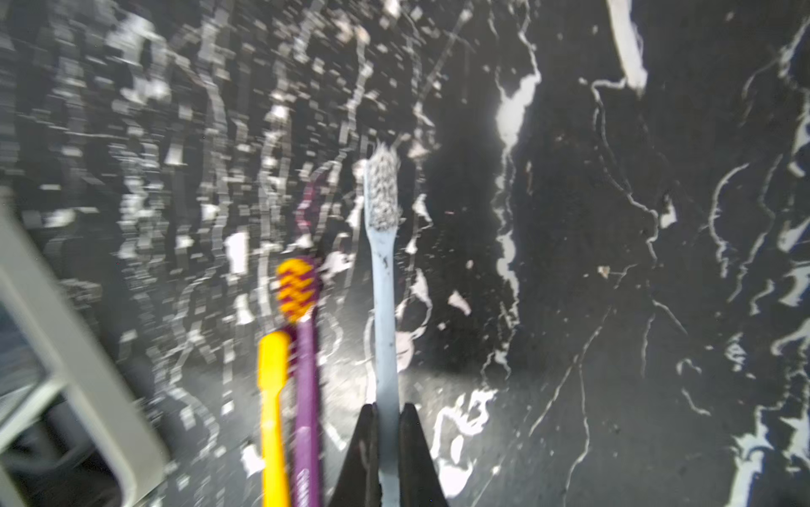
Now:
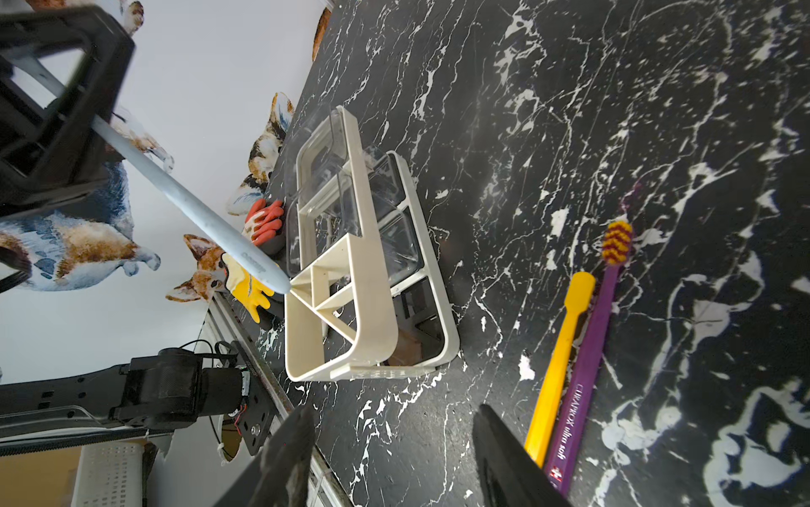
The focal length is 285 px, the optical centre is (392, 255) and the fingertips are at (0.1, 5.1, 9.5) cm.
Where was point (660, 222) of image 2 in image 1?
[341, 242]
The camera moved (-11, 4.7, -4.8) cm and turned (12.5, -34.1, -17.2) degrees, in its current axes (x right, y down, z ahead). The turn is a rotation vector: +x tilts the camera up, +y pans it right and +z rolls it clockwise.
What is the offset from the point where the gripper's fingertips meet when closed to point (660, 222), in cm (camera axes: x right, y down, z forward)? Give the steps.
In image 1: (341, 242)
Lens distortion: small
Without the rotation = (341, 242) rotated by (-12.5, 34.1, 17.2) degrees = (514, 319)
Disparity in x = 514 - 660 = -146 px
Pixels from centre = 514 - 392 = 122 px
Depth = (focal length * move right - pixels from centre * move ahead) / disparity = (285 * (-11) - 122 * (-4.8)) / (-146) = (-3135 - (-585.6)) / (-146) = -2549.4 / (-146) = 17.5 cm
Right of the camera ~ 16.6 cm
Down from the camera ~ -1.9 cm
Offset = (right, down, depth) - fingertips = (16.6, -1.9, 17.5) - (0.1, 5.1, 9.5) = (16.5, -7.0, 8.0) cm
Is that point where the fingertips would close? no
